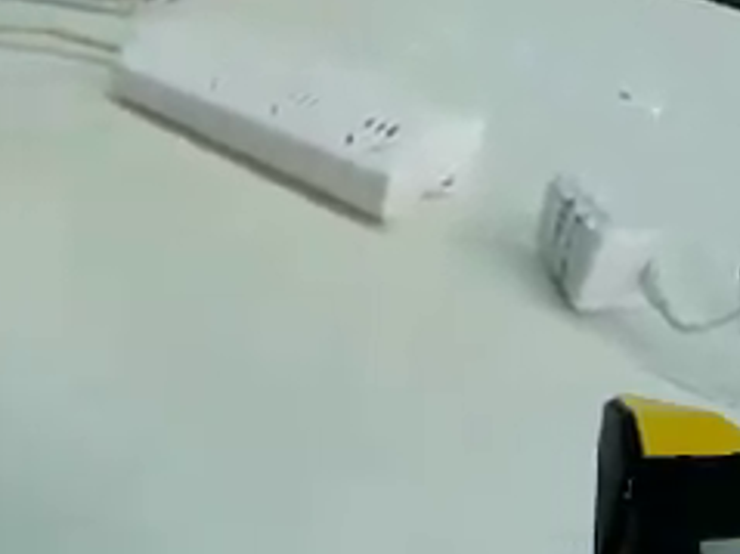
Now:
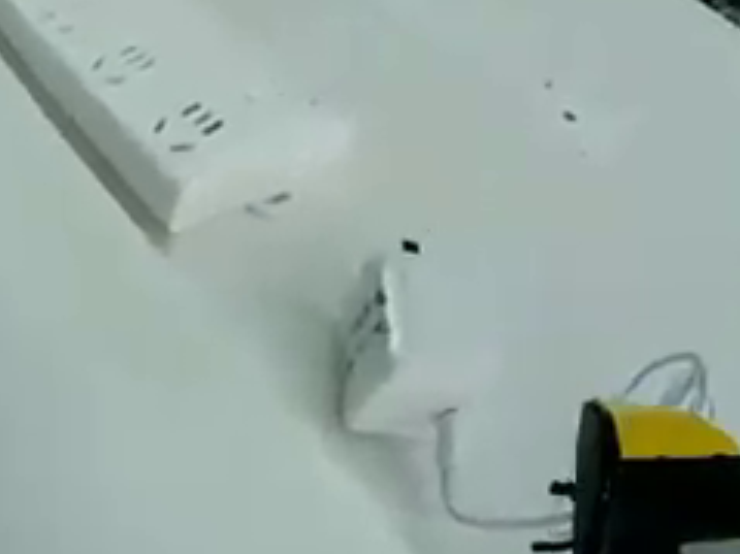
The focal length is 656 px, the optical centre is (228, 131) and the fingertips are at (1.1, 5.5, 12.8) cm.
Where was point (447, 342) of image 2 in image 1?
[631, 214]
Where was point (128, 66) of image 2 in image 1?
[300, 106]
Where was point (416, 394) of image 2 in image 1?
[623, 254]
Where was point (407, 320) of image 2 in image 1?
[594, 207]
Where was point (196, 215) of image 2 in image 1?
[399, 201]
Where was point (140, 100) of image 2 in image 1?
[323, 126]
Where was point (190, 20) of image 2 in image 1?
[325, 71]
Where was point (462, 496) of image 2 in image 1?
[682, 314]
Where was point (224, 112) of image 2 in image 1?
[395, 120]
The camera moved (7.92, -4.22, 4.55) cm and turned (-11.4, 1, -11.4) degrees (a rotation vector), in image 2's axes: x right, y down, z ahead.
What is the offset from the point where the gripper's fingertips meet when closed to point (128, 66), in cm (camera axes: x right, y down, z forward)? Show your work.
Match in image 1: (300, 106)
Lens distortion: small
With the camera's turn undone = (300, 106) rotated by (11.4, -1, 11.4) degrees = (307, -12)
Parallax in x = 307 - 128 = 179 px
Pixels from centre = 307 - 228 = 79 px
Depth = (focal length * move right - pixels from centre * move ahead) / parallax = (656 * 7.92 - 79 * 4.55) / 179 = (5195.52 - 359.45) / 179 = 4836.07 / 179 = 27.0 cm
Right of the camera = (x - centre x) * depth / focal length = (128 - 228) * 27.0 / 656 = -4.1 cm
Down from the camera = (y - centre y) * depth / focal length = (66 - 131) * 27.0 / 656 = -2.7 cm
Offset = (right, down, depth) - fingertips = (-4.1, -2.7, 27.0) - (1.1, 5.5, 12.8) = (-5.2, -8.2, 14.2) cm
Is that point where the fingertips would close? no
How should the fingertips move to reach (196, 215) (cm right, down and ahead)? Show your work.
Match in image 1: (399, 201)
Lens distortion: small
With the camera's turn undone = (399, 201) rotated by (11.4, -1, 11.4) degrees = (382, 102)
Parallax in x = 382 - 196 = 186 px
Pixels from centre = 382 - 228 = 154 px
Depth = (focal length * move right - pixels from centre * move ahead) / parallax = (656 * 7.92 - 154 * 4.55) / 186 = (5195.52 - 700.7) / 186 = 4494.82 / 186 = 24.2 cm
Right of the camera = (x - centre x) * depth / focal length = (196 - 228) * 24.2 / 656 = -1.2 cm
Down from the camera = (y - centre y) * depth / focal length = (215 - 131) * 24.2 / 656 = 3.1 cm
Offset = (right, down, depth) - fingertips = (-1.2, 3.1, 24.2) - (1.1, 5.5, 12.8) = (-2.3, -2.4, 11.4) cm
Is that point where the fingertips would close? no
